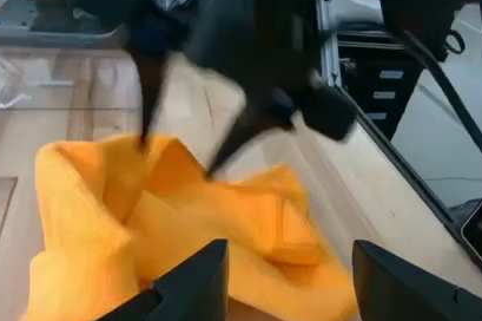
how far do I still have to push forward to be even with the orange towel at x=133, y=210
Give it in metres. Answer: 0.141
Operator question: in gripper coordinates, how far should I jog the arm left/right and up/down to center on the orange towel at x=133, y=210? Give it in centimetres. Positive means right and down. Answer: [-9.4, 4.7]
